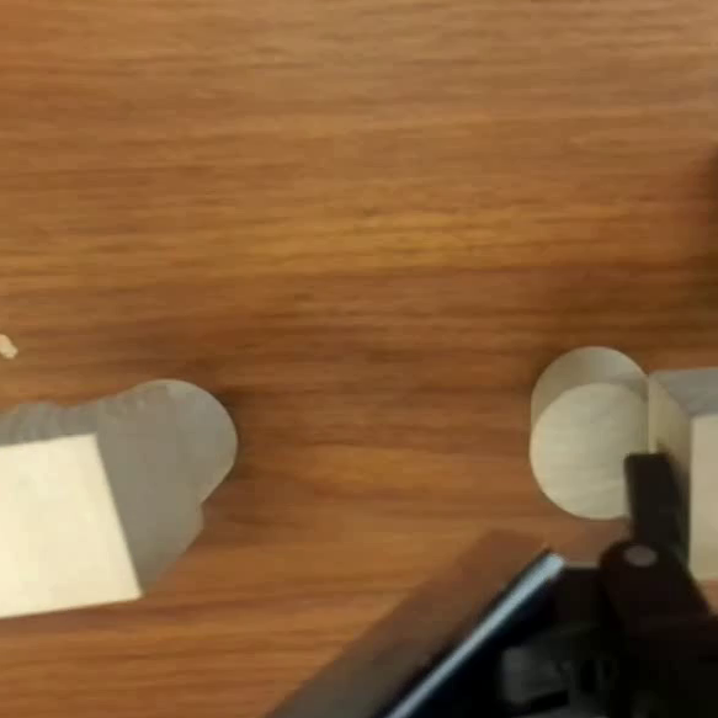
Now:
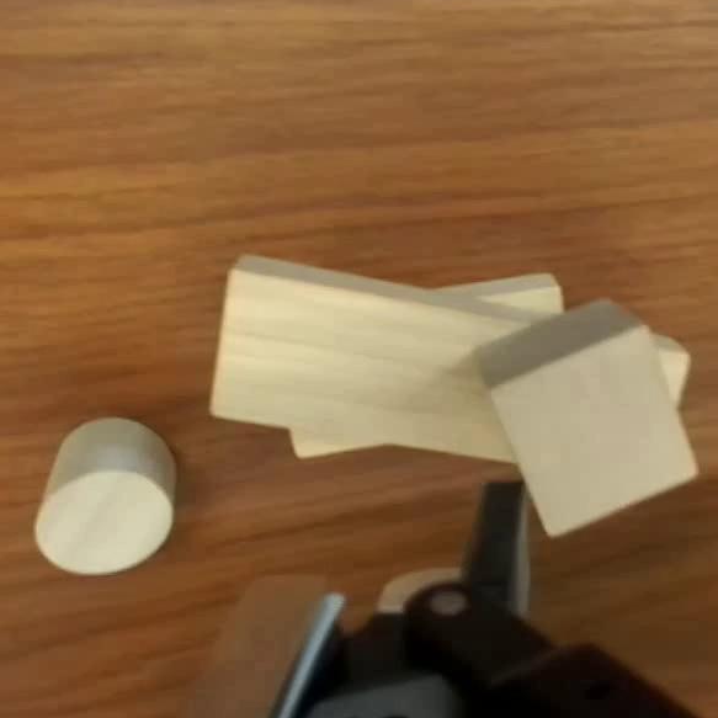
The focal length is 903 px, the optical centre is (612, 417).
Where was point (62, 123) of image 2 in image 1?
out of view
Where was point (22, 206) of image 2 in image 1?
out of view
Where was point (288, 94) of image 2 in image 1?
out of view
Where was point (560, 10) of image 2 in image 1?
[156, 643]
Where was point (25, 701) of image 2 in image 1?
out of view
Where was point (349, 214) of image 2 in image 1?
out of view
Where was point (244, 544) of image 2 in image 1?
out of view
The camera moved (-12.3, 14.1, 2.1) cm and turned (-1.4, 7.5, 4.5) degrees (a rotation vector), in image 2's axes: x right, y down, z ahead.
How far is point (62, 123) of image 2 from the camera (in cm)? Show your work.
In image 1: out of view, so can't triangulate
Estimated depth: about 17.1 cm
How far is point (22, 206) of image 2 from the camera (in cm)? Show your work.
In image 1: out of view, so can't triangulate
Estimated depth: about 17.5 cm
